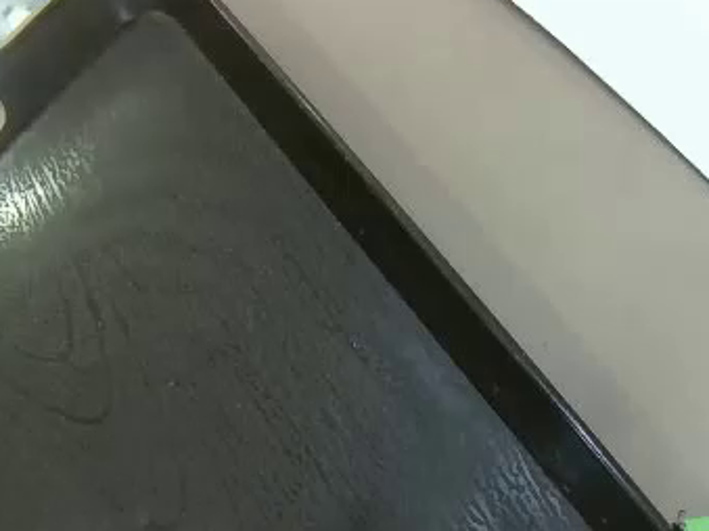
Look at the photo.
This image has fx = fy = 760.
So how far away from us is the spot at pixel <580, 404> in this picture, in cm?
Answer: 23.1 centimeters
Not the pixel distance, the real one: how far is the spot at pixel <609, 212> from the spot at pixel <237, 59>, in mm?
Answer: 144 millimeters
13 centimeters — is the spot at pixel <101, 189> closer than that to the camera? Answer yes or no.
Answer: No
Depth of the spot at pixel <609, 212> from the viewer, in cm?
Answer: 24.1 centimeters
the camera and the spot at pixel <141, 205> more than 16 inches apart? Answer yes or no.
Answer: No
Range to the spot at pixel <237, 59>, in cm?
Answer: 27.3 centimeters
